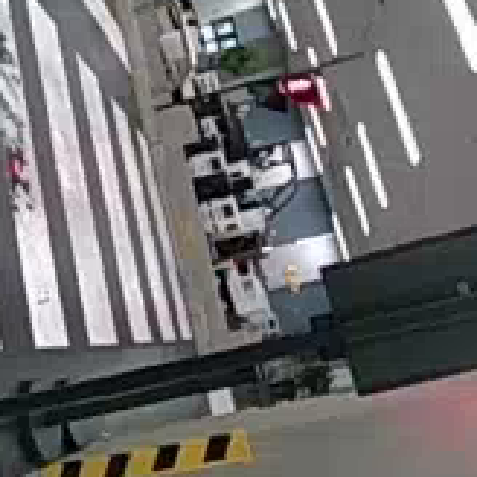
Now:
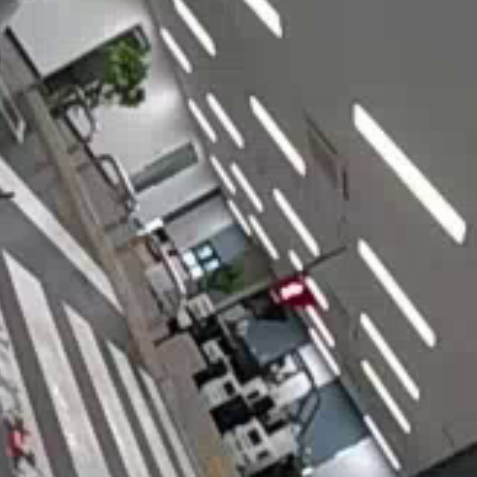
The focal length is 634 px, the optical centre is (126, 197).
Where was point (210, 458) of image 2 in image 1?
[184, 220]
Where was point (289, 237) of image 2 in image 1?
[312, 31]
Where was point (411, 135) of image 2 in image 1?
out of view
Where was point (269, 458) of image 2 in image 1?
[236, 230]
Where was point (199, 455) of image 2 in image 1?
[174, 215]
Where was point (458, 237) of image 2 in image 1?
[475, 66]
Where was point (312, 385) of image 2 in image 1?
[293, 176]
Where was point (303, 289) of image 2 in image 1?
[311, 86]
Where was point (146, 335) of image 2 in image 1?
[149, 99]
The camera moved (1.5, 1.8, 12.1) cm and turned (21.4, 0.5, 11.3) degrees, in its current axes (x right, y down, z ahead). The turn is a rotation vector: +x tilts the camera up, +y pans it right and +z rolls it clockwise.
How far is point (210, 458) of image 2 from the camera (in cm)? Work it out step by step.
In image 1: (184, 220)
Lens distortion: small
Corrected for the turn = (184, 220) rotated by (-21.4, -0.5, -11.3) degrees = (212, 458)
Disparity in x = 212 − 210 = 2 px, too small to triangulate
Depth ≈ 693.8 cm
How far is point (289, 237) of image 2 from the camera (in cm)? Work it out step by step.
In image 1: (312, 31)
Lens distortion: small
Corrected for the turn = (312, 31) rotated by (-21.4, -0.5, -11.3) degrees = (288, 239)
Disparity in y = 239 − 237 = 2 px, too small to triangulate
Depth ≈ 830.7 cm
